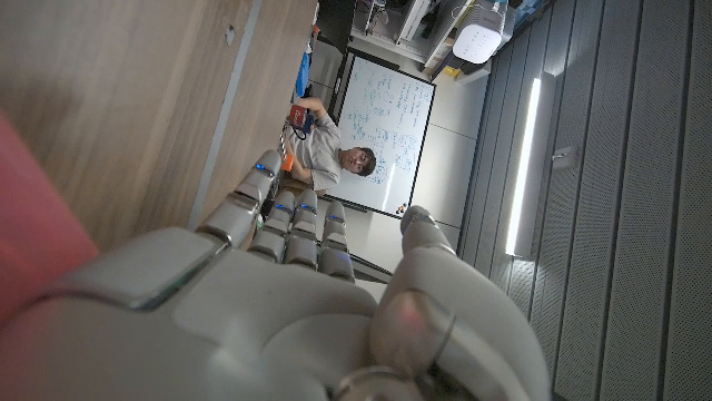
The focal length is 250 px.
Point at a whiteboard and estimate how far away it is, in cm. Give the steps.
Position in the image: (389, 96)
Endpoints: (364, 205), (394, 70)
Span in the image = sqrt((394 - 364)^2 + (205 - 70)^2) = 138 px
Real span ≈ 114.8 cm
Distance = focal length * real span / span in the image = 250 * 114.8 / 138 = 208.0 cm
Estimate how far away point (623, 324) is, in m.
1.106
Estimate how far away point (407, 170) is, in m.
2.103
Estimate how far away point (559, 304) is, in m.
1.390
